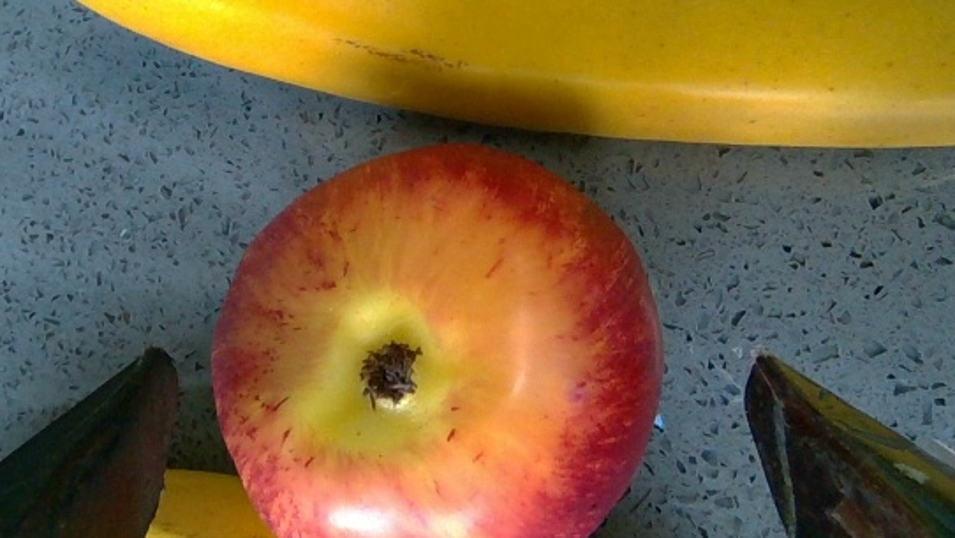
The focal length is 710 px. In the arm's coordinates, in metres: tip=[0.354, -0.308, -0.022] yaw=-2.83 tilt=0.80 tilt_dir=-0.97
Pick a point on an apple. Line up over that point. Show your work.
Apple: pixel (436, 350)
Spot straight below the gripper: (450, 376)
Error right in the image: about 0.001 m
Error up in the image: about 0.003 m
Image right, in the arm's axes = (cos(yaw), sin(yaw)) = (cos(-2.83), sin(-2.83)) = (-0.952, -0.307)
Image up, in the arm's axes = (-sin(yaw), cos(yaw)) = (0.307, -0.952)
Move = error right * image right + error up * image up = 0.001 * (-0.952, -0.307) + 0.003 * (0.307, -0.952) = (0.000, -0.003) m
Target = tip + move = (0.354, -0.308) + (0.000, -0.003) = (0.354, -0.311) m
Length of the move = sqrt(0.000^2 + (-0.003)^2) = 0.003 m
Lined up before the move (within 0.02 m)? 0.003 < 0.02, so yes
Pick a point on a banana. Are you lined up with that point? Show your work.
Banana: pixel (784, 32)
Spot straight below the gripper: (450, 376)
Error right in the image: about 0.051 m
Error up in the image: about 0.053 m
Image right, in the arm's axes = (cos(yaw), sin(yaw)) = (cos(-2.83), sin(-2.83)) = (-0.952, -0.307)
Image up, in the arm's axes = (-sin(yaw), cos(yaw)) = (0.307, -0.952)
Move = error right * image right + error up * image up = 0.051 * (-0.952, -0.307) + 0.053 * (0.307, -0.952) = (-0.032, -0.066) m
Target = tip + move = (0.354, -0.308) + (-0.032, -0.066) = (0.322, -0.374) m
Length of the move = sqrt((-0.032)^2 + (-0.066)^2) = 0.073 m
Lined up (within 0.02 m)? 0.073 >= 0.02, so no
